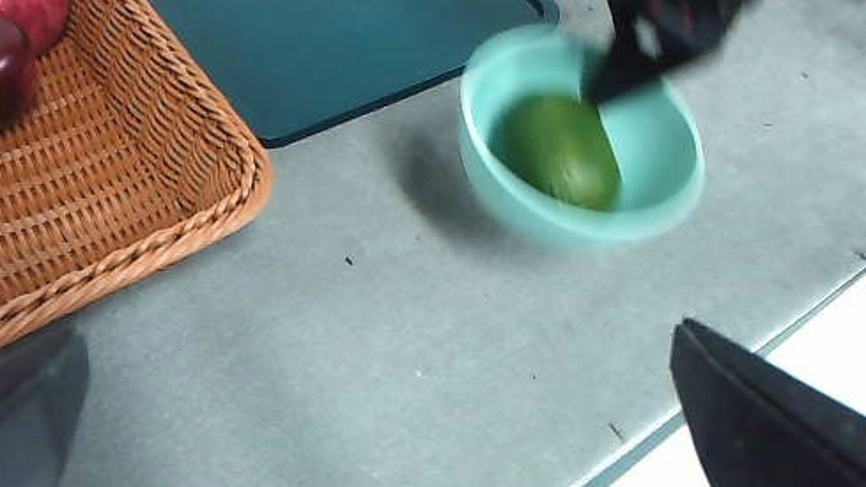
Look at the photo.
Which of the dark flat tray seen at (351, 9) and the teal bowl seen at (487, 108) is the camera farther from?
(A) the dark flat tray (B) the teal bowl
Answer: A
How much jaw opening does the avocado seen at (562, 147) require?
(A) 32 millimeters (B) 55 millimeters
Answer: B
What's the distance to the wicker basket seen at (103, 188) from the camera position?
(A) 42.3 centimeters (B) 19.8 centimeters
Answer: A
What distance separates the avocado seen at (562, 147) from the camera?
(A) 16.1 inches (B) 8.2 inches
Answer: A
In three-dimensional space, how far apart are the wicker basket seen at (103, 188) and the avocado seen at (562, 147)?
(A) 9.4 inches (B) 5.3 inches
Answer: A
